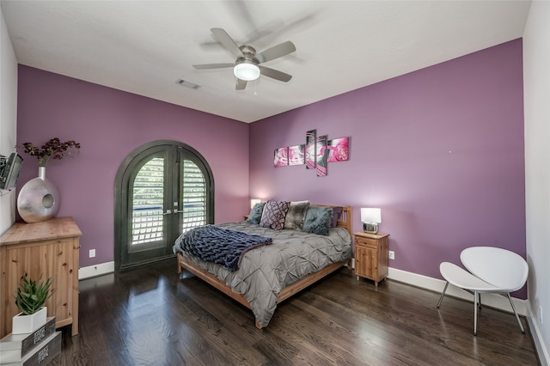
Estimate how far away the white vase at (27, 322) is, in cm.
171.9
